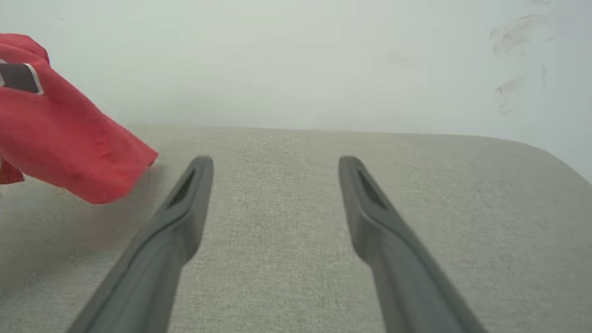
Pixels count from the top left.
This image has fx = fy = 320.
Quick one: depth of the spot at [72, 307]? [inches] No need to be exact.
About 9 inches.
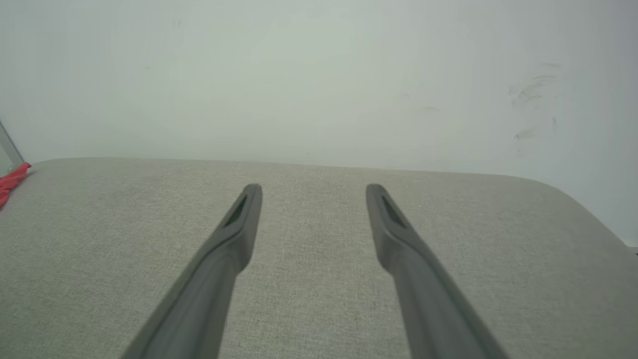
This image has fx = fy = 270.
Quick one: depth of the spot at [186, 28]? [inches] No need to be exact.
About 22 inches.
